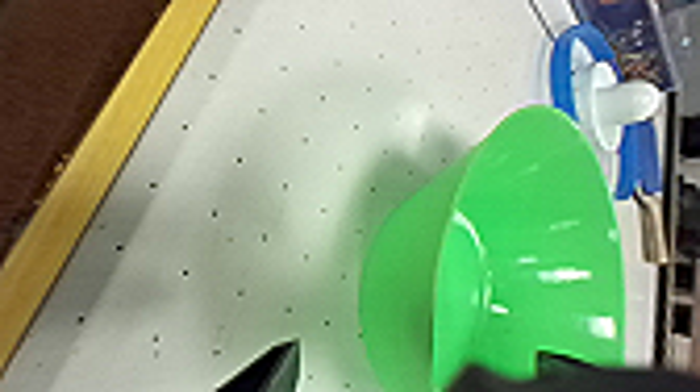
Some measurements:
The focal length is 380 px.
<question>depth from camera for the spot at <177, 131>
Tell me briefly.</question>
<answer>From the viewpoint of this photo, the spot at <177, 131> is 5.7 in away.</answer>
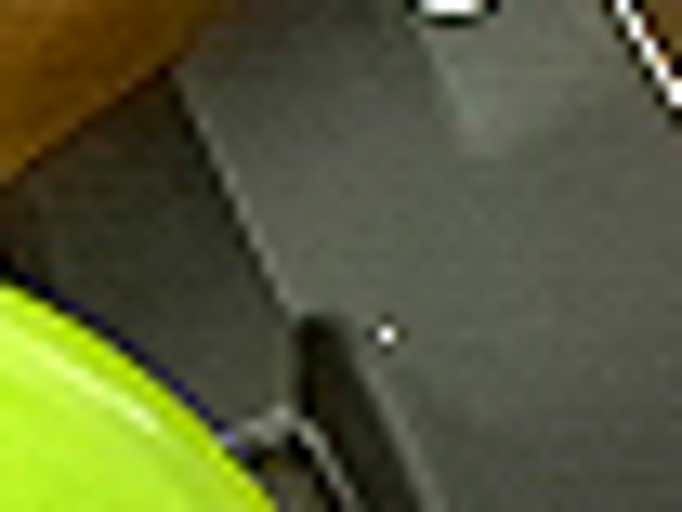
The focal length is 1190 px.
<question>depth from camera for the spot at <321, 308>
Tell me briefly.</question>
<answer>From the viewpoint of this photo, the spot at <321, 308> is 25.7 in away.</answer>
